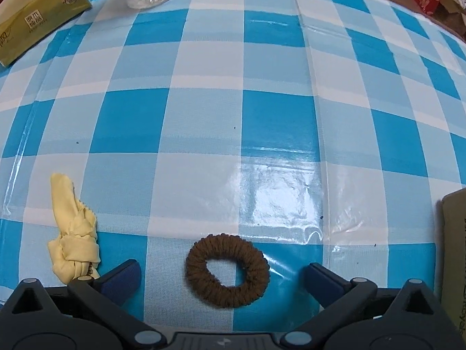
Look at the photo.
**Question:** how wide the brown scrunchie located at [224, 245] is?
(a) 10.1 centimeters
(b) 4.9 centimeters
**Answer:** b

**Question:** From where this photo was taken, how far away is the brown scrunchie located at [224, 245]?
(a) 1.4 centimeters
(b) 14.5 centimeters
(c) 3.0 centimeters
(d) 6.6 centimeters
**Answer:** b

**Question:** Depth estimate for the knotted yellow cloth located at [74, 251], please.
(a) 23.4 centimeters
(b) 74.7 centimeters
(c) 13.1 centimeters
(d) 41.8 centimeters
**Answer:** c

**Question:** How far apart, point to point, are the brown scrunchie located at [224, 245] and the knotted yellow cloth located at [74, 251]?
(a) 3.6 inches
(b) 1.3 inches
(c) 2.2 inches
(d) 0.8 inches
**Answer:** a

